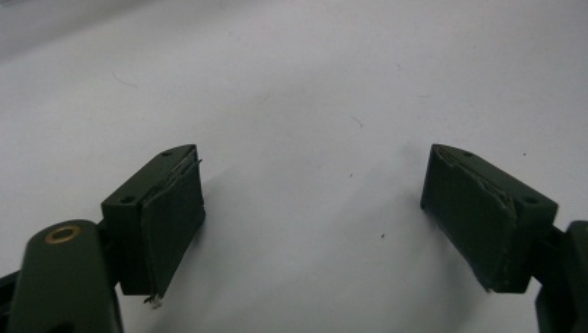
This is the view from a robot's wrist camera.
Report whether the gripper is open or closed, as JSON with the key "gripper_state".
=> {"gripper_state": "open"}
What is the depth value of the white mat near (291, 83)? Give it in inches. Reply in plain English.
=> It's 5.1 in away.
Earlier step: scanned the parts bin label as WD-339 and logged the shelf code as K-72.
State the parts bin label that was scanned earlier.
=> WD-339
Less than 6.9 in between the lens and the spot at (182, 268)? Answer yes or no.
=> Yes.
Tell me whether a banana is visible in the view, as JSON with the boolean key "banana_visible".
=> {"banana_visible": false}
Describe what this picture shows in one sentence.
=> Two dark gripper fingers are held apart over a plain whitish surface dotted with a few small specks and fibers.
